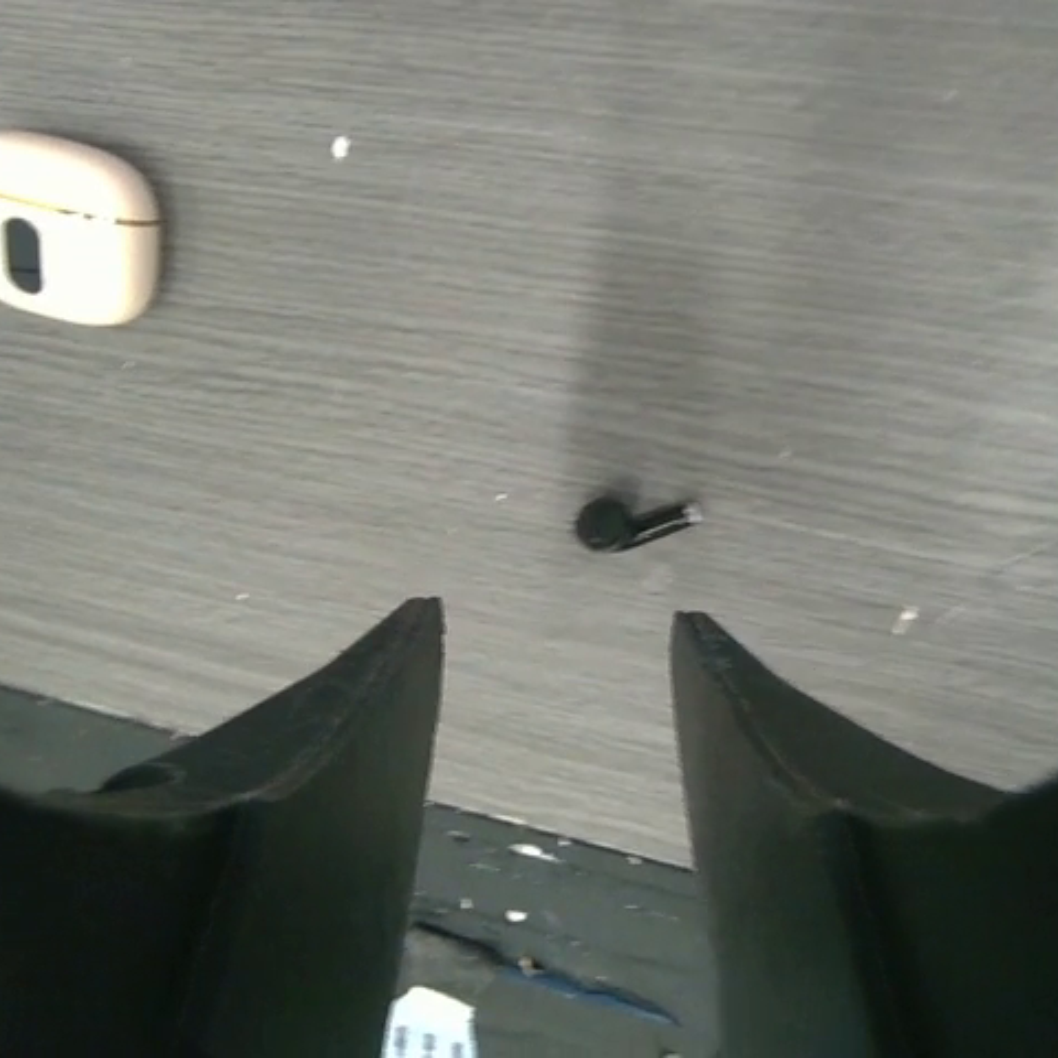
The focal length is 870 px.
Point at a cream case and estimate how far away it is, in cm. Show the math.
Pixel: (54, 219)
Endpoints: (37, 311), (71, 142)
Apparent size = sqrt((71 - 37)**2 + (311 - 142)**2) = 172 px
Real size ~ 4.3 cm
Distance = focal length * real size / apparent size = 870 * 4.3 / 172 = 21.8 cm
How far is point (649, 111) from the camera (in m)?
0.19
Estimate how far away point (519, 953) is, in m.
0.29
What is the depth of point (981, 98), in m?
0.18
